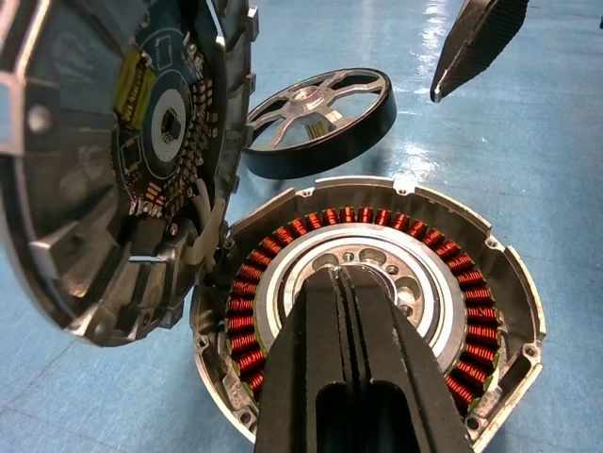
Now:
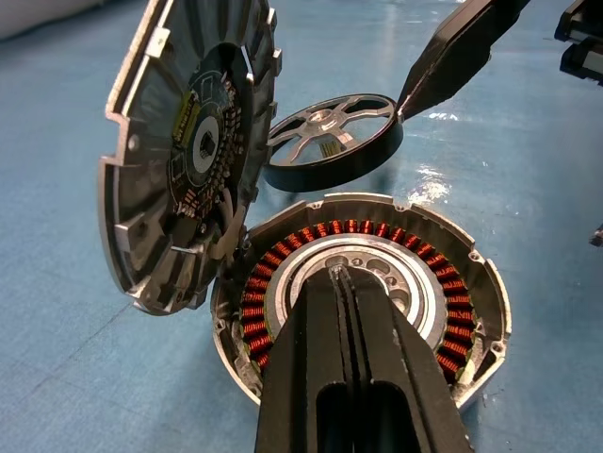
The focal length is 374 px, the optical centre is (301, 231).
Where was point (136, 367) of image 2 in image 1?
[109, 391]
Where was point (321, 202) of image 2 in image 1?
[312, 189]
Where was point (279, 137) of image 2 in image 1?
[260, 119]
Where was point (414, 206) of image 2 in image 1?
[417, 188]
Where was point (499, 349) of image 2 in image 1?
[533, 353]
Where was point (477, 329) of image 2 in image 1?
[501, 328]
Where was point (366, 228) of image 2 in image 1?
[365, 216]
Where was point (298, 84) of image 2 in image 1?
[276, 63]
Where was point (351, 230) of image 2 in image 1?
[348, 220]
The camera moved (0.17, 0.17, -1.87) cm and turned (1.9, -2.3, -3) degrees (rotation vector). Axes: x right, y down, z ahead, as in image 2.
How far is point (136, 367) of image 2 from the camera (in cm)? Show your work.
In image 1: (109, 391)
Lens distortion: small
With the camera's turn undone = (109, 391) rotated by (-1.9, 2.3, 3) degrees = (117, 393)
Disparity in y = 393 - 367 = 26 px
Pixels from centre = 393 - 231 = 162 px
Depth = (focal length * move down - pixels from centre * move ahead) / disparity = (374 * 0.17 - 162 * (-1.87)) / 26 = (63.58 - (-302.94)) / 26 = 366.52 / 26 = 14.1 cm
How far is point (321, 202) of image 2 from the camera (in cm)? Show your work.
In image 1: (312, 189)
Lens distortion: small
With the camera's turn undone = (312, 189) rotated by (-1.9, 2.3, 3) degrees = (329, 202)
Disparity in x = 329 - 321 = 8 px, too small to triangulate
Estimated depth: about 15.4 cm
